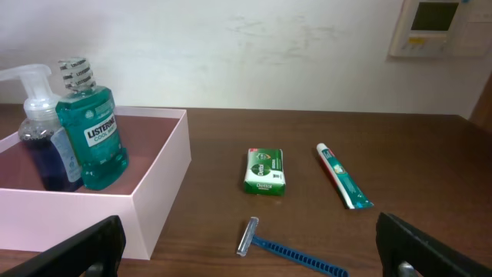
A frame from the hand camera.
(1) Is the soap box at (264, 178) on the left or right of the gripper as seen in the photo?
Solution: right
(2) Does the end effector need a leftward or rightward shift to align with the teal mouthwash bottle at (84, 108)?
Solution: Left.
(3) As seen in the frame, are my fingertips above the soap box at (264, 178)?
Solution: No.
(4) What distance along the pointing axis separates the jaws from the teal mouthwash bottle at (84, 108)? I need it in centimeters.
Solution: Close to 21.6 centimeters.
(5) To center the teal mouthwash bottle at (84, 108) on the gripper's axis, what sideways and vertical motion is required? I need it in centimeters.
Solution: Move the gripper 19.5 centimeters to the left and 2.1 centimeters down.
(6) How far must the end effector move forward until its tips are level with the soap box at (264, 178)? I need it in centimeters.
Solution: 22.1 centimeters or so.
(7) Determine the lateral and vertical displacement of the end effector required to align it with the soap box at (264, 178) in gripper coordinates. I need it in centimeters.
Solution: The sideways and vertical offset from the gripper's axis to the soap box at (264, 178) is 2.7 centimeters to the right and 12.4 centimeters down.
